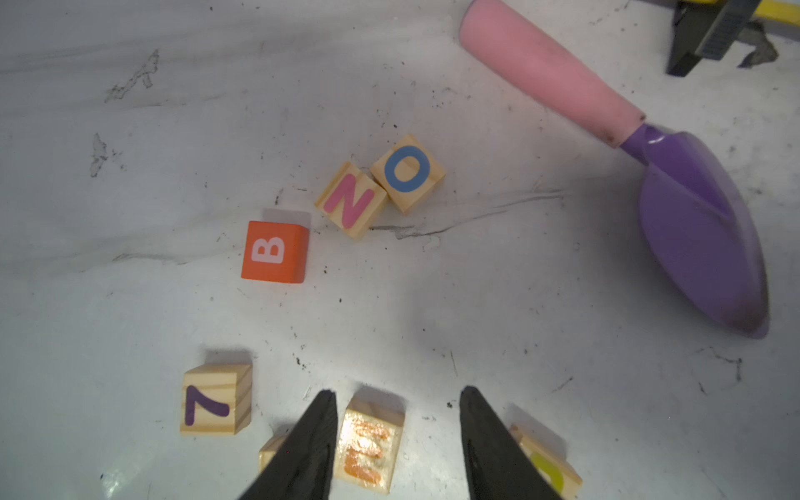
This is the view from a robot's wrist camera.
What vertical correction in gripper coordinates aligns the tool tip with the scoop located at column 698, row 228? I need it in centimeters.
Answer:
up: 4.0 centimeters
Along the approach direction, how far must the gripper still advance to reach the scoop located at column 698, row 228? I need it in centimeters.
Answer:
roughly 5.1 centimeters
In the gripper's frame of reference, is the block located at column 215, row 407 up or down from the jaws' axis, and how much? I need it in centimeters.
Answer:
down: 4.5 centimeters
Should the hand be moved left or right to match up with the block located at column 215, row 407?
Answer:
left
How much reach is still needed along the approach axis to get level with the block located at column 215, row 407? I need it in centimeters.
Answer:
roughly 3.0 centimeters
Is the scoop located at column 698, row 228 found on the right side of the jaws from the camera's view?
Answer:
yes
